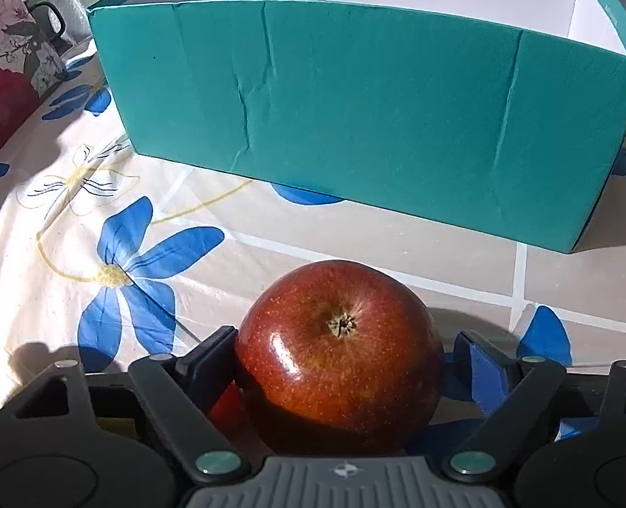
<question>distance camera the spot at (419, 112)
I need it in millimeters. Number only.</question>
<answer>171</answer>
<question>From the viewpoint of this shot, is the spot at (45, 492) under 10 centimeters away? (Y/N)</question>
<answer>Y.</answer>
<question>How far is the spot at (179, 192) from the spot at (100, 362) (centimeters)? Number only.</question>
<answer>11.2</answer>
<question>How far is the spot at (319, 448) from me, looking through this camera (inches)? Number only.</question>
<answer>4.1</answer>
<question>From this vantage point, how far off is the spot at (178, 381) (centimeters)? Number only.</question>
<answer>9.9</answer>
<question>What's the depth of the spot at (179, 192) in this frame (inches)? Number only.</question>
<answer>9.8</answer>
